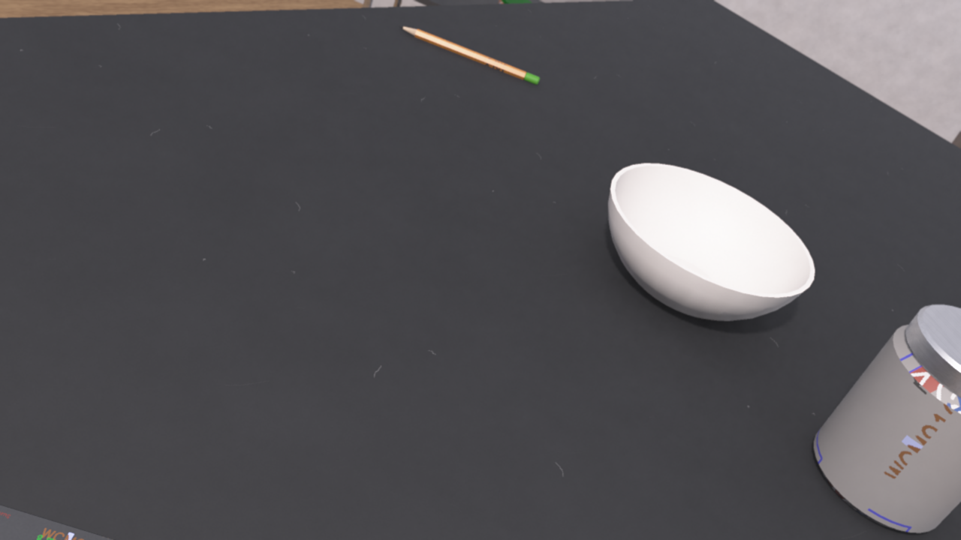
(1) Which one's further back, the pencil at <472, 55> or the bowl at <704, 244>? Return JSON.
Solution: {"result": "pencil"}
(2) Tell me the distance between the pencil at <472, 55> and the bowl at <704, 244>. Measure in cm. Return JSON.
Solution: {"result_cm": 30.5}
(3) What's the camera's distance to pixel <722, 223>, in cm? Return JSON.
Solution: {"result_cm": 70.1}
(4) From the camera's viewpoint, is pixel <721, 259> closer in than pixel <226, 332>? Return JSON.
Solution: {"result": false}
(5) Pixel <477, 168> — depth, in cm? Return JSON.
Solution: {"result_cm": 70.7}
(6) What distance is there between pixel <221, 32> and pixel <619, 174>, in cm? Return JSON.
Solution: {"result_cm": 34.8}
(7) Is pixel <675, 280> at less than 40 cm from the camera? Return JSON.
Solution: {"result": false}
